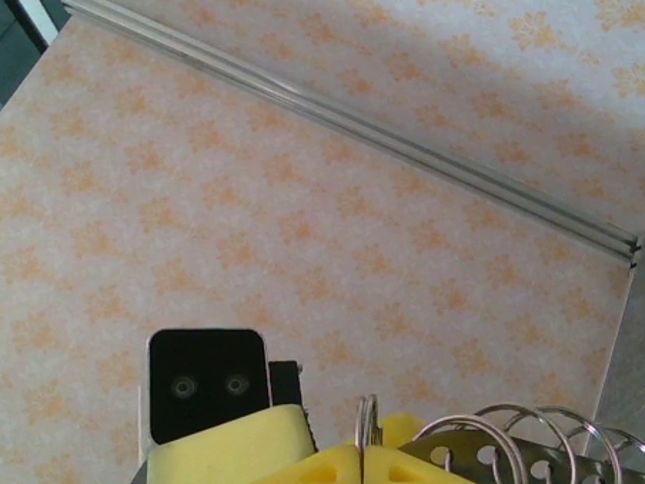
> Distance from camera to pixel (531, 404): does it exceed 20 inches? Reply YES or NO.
YES
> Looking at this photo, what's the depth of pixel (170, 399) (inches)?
7.3
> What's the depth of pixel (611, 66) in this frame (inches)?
22.6
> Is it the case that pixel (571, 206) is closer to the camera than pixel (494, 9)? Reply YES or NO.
NO
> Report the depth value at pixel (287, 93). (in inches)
34.2
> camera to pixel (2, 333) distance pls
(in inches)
29.8
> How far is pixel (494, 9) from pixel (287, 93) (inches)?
14.5
